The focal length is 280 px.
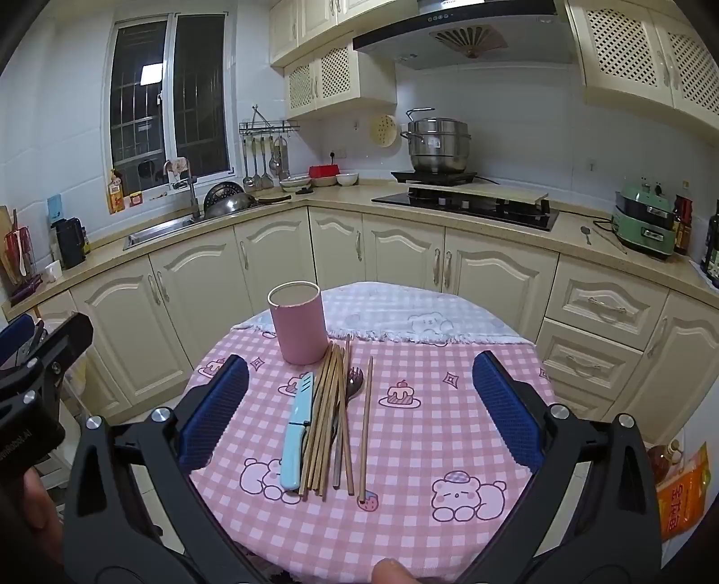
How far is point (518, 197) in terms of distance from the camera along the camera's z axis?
836 millimetres

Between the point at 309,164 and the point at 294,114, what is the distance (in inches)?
17.29

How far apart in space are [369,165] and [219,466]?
187.0cm

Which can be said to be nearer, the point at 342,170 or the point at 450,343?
the point at 450,343

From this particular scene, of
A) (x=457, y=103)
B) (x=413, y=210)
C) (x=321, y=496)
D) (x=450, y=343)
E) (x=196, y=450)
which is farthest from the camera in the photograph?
(x=457, y=103)

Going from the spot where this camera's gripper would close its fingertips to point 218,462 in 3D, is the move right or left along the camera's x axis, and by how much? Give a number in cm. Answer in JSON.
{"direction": "left", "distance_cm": 17.5}

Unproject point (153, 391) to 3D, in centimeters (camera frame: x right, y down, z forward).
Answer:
(-105.7, 58.3, 102.6)

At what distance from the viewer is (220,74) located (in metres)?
1.35

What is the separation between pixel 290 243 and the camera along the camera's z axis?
145.1cm

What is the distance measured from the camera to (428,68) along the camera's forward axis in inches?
48.00

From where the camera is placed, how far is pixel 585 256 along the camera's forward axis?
0.60m

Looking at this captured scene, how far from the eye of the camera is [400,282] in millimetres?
1184

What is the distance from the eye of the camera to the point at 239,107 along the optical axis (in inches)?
58.63

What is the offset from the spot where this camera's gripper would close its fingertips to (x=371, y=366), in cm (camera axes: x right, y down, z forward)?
(1.4, 10.1, 27.8)

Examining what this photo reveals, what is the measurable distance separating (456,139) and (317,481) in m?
1.22

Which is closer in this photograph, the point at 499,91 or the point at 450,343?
the point at 450,343

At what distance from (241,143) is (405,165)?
1.10m

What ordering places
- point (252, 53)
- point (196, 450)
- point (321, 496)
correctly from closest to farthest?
point (196, 450)
point (321, 496)
point (252, 53)

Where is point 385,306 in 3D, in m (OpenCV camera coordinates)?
(0.048, 0.061, 0.563)

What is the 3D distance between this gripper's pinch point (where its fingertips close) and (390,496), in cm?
21.1

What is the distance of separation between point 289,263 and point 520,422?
1488mm

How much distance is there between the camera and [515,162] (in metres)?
1.14

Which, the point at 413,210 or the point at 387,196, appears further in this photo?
the point at 387,196

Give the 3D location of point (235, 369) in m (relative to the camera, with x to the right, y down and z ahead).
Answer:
(-0.050, 0.037, 0.097)

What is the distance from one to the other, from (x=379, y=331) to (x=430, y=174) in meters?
0.87

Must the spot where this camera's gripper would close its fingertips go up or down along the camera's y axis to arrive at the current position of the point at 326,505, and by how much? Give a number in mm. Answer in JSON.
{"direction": "down", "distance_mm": 197}

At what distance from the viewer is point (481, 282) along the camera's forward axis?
90.0 cm
